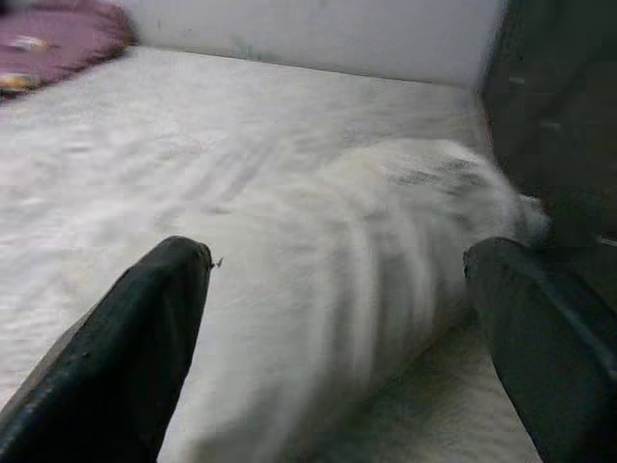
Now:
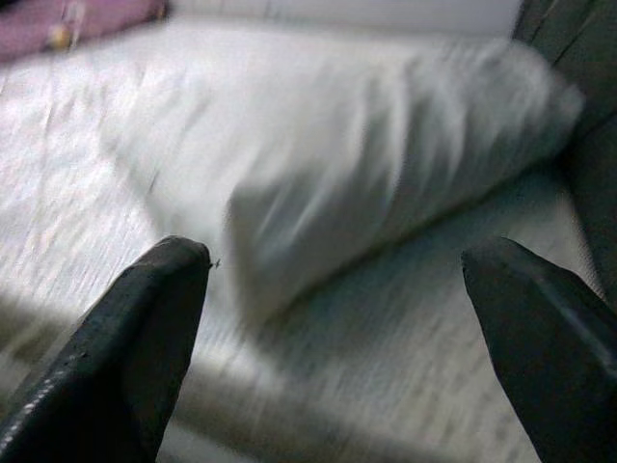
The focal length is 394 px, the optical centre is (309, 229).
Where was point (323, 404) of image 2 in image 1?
out of view
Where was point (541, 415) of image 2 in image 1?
on the gripper
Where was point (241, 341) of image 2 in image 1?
out of view
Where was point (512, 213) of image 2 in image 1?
[482, 338]
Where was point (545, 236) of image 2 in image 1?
hidden
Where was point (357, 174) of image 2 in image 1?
[312, 385]
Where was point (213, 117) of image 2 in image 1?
hidden
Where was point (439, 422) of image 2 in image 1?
out of view
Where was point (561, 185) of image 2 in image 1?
hidden
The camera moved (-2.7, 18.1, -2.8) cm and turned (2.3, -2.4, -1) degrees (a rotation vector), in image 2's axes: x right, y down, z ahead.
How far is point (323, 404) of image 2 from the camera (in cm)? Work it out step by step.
Match in image 1: out of view, so can't triangulate
Estimated depth: about 30.3 cm
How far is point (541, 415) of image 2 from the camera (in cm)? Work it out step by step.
Match in image 1: it moves with the camera, so can't triangulate
Estimated depth: about 7.4 cm
